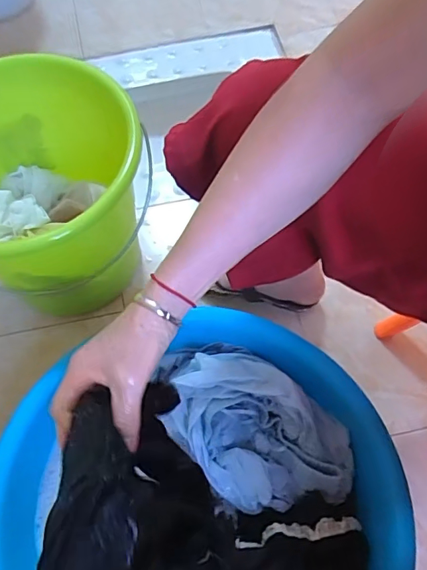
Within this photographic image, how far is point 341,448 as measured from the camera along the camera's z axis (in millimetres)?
606

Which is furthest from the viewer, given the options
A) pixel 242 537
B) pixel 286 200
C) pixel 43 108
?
pixel 43 108

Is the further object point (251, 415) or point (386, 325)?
point (386, 325)

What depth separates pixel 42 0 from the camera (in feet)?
3.630

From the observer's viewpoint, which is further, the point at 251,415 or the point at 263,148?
the point at 251,415

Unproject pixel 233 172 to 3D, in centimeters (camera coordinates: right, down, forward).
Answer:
(1.4, -8.2, 34.3)

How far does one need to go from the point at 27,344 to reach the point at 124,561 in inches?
24.72

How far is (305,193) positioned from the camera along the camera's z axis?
351 millimetres

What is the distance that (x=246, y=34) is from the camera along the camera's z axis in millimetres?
1138

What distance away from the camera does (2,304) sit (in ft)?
2.623

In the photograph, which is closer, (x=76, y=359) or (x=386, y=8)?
(x=386, y=8)

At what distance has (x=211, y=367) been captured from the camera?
59.0 centimetres

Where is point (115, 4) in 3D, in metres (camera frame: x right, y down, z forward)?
(-0.248, -0.695, 1.171)

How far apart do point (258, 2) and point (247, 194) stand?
1043 millimetres

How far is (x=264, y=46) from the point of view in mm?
1151

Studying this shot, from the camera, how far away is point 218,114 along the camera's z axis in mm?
394

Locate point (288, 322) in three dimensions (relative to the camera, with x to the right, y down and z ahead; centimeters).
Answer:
(13.1, 6.9, 81.4)

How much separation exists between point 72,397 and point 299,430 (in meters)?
0.324

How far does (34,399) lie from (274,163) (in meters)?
0.447

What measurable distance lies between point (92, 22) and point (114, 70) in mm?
150

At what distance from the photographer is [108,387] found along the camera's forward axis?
1.163 feet

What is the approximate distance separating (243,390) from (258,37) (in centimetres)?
92.2

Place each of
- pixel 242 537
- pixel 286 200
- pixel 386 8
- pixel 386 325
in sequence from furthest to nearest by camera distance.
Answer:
pixel 386 325 > pixel 242 537 > pixel 286 200 > pixel 386 8
